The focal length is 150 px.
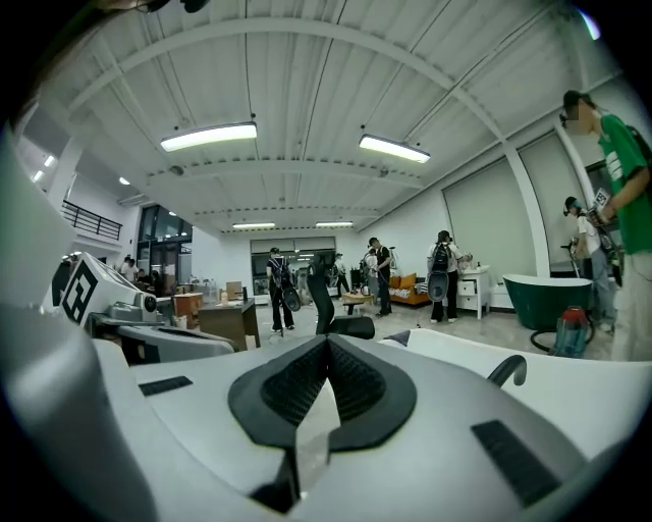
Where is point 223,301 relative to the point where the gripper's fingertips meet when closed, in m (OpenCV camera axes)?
(-1.106, 0.385, 1.297)

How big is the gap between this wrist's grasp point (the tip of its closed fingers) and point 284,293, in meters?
2.99

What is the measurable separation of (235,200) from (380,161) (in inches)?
133.31

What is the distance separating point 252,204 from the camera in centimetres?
370.5

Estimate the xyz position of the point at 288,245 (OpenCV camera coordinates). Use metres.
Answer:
(-1.372, -0.480, 5.061)

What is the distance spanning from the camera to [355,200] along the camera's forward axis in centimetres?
417.9

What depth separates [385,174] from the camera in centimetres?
238.1

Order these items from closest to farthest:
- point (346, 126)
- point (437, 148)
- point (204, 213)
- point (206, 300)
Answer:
point (346, 126) → point (437, 148) → point (204, 213) → point (206, 300)

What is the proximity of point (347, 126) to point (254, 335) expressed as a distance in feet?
10.83

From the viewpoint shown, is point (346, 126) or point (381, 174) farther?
point (381, 174)

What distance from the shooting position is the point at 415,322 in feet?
7.91

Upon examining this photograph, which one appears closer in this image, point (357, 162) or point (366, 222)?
point (357, 162)

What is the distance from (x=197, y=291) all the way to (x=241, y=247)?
7.356 feet

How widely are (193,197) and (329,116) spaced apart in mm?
3396

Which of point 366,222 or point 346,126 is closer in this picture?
point 346,126

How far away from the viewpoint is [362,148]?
2.18m

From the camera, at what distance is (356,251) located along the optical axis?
505.4 cm

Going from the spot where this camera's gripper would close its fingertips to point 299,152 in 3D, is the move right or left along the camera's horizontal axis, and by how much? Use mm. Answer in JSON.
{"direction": "left", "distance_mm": 489}

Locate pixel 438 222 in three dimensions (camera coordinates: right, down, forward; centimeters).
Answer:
(252.2, -85.2, 309.9)

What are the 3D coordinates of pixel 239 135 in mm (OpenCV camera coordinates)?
(-1016, -1408, 1316)

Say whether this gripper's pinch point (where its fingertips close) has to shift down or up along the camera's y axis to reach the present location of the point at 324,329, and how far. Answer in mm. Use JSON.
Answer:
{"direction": "down", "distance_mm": 652}

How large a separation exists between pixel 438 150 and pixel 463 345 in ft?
10.20

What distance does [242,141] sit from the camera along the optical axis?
172.0cm

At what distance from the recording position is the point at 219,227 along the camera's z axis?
4.38 meters

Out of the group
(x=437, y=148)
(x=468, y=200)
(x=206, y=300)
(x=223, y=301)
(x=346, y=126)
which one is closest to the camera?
(x=223, y=301)

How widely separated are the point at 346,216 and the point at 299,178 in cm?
228.8

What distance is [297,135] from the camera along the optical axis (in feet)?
5.95
